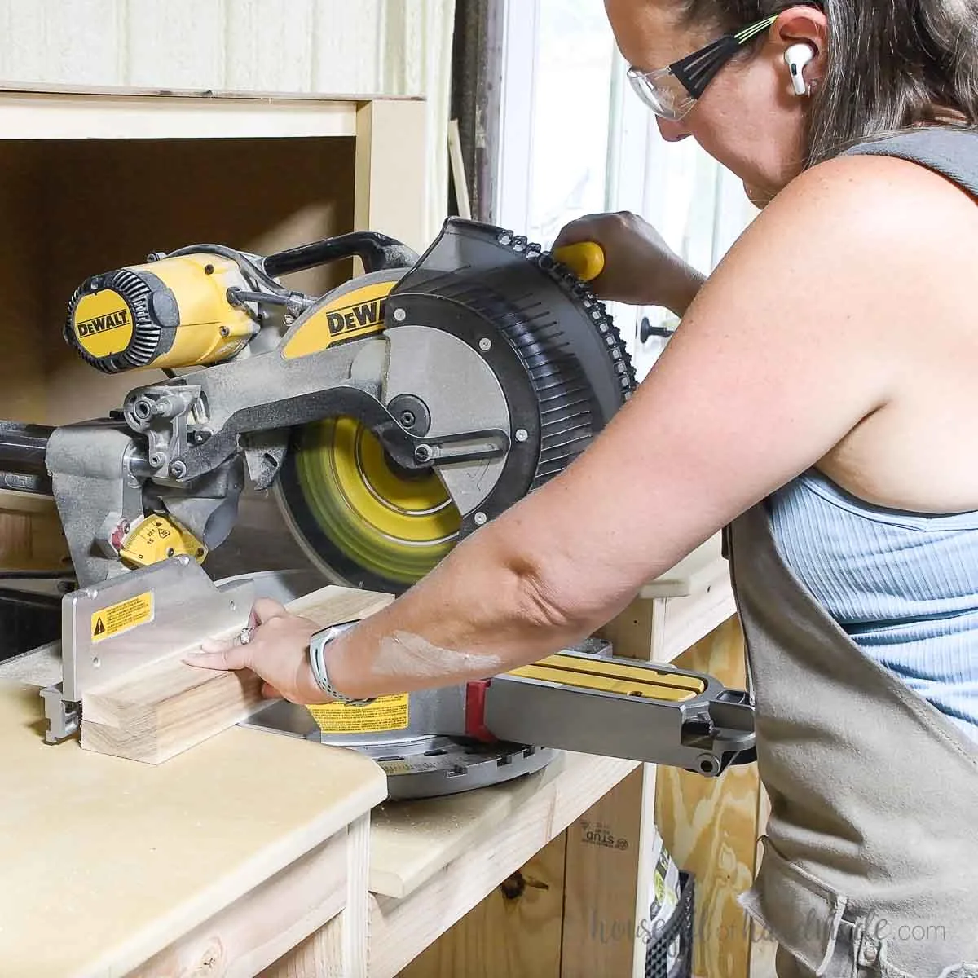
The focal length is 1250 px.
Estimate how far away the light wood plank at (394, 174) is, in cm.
151.2
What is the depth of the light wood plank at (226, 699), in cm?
92.3
